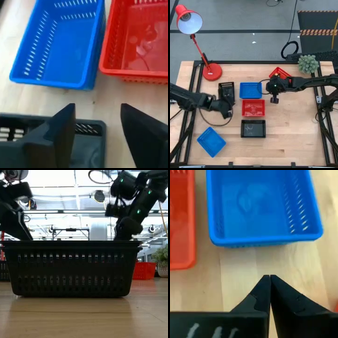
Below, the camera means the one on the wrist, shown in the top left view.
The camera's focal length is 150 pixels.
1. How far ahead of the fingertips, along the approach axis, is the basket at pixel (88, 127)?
48 millimeters.
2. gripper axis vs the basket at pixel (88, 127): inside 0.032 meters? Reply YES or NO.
NO.
